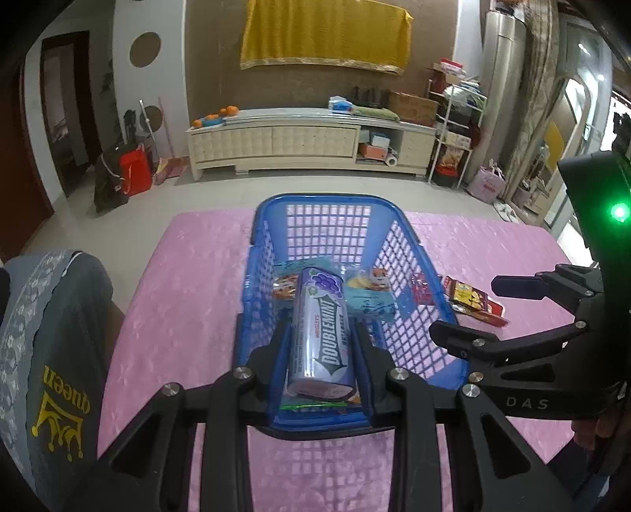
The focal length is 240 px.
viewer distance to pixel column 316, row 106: 150 centimetres
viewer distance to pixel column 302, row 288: 13 centimetres
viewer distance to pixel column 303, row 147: 141 centimetres
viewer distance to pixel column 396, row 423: 6 centimetres
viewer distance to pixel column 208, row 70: 116 centimetres
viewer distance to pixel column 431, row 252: 43 centimetres
